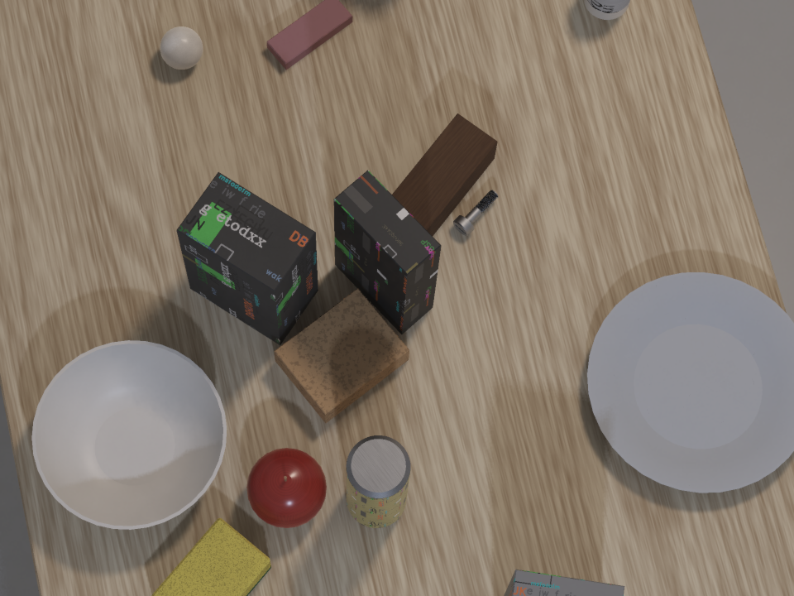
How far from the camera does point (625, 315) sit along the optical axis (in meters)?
1.869

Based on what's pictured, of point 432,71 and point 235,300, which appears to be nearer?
point 235,300

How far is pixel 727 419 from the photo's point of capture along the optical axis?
1857 mm

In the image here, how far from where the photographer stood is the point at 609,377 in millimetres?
1856

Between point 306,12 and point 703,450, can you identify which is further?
point 306,12

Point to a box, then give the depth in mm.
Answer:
(249, 257), 1725 mm

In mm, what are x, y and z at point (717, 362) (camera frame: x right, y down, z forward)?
(289, 58, 1872)

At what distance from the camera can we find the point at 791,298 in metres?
2.726

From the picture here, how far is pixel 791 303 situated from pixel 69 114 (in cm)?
115.4

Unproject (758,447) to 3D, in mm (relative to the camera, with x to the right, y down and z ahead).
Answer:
(320, 132, 1842)

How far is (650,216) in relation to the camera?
6.289 ft

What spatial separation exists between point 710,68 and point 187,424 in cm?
59.6

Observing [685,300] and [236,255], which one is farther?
[685,300]

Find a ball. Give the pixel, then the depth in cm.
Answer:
(181, 48), 191.5 cm

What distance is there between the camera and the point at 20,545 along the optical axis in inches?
102.56

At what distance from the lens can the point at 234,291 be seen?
70.78 inches

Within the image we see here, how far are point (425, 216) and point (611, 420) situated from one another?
0.246m

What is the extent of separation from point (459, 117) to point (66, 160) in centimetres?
36.5

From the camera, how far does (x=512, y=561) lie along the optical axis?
1818mm
